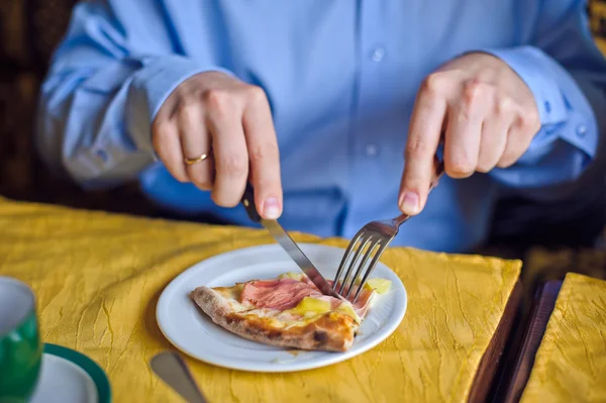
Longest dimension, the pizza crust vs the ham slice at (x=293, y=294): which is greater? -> pizza crust
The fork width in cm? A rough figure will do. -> 3
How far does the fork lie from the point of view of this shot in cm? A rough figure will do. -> 79
